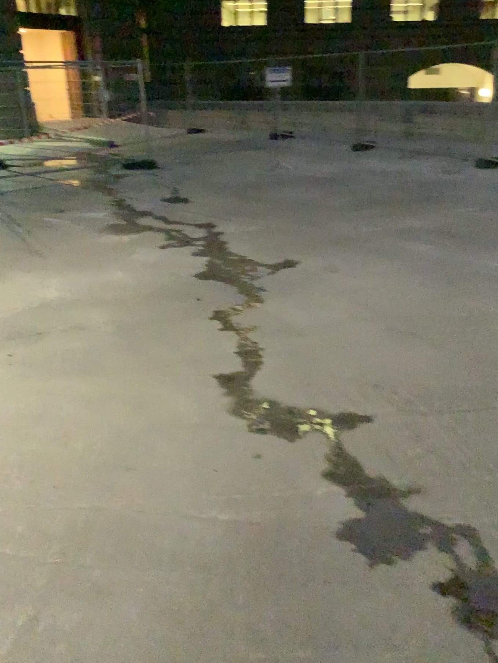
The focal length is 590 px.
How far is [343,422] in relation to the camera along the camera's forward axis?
2726 millimetres

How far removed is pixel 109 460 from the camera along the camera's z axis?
8.13ft

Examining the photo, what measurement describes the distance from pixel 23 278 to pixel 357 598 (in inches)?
156

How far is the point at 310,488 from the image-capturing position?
7.48 feet

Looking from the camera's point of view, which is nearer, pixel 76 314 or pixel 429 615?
pixel 429 615

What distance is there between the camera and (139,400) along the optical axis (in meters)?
2.96

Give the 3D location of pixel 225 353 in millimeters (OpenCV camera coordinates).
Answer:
(-141, 128, 3457)

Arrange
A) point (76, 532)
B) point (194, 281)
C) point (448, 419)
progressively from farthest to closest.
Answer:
point (194, 281)
point (448, 419)
point (76, 532)

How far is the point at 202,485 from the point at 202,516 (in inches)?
7.1

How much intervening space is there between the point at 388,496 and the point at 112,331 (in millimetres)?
2212

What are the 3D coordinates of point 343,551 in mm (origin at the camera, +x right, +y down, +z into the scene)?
(315, 733, 1971)

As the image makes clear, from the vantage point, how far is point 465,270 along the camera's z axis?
16.1 feet

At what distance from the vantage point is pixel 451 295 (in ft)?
14.1

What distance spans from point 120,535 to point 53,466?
552 millimetres

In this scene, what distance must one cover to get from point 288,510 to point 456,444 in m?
0.85

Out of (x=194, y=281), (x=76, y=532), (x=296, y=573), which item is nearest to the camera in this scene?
(x=296, y=573)

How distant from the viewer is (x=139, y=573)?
1901mm

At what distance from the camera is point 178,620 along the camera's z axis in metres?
1.74

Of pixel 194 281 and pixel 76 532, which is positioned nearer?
pixel 76 532

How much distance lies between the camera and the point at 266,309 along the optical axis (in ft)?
13.5

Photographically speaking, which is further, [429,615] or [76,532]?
[76,532]

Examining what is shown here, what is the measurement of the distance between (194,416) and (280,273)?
2.39 m

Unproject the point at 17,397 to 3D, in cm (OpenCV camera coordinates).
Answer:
(-118, 34, 301)
